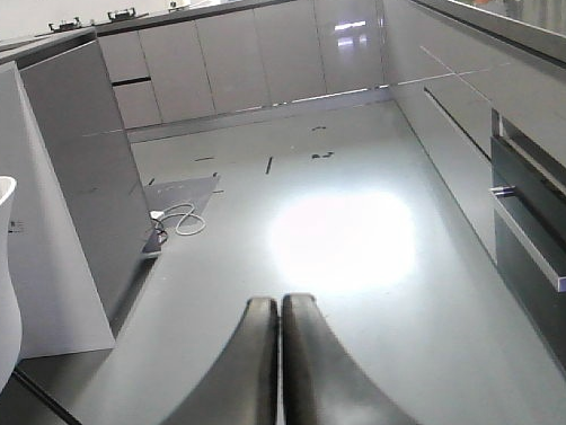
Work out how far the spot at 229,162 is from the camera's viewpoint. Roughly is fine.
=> Roughly 3.2 m.
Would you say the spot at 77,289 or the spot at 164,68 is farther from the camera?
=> I think the spot at 164,68.
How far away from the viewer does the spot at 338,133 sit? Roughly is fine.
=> 3.3 m from the camera.
